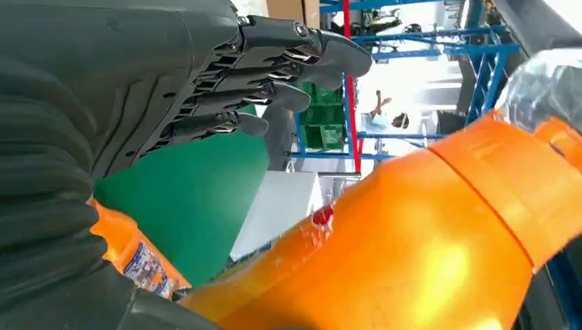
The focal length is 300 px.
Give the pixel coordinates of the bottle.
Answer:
(411, 261)

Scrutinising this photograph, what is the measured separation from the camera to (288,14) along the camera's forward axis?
3.065 ft
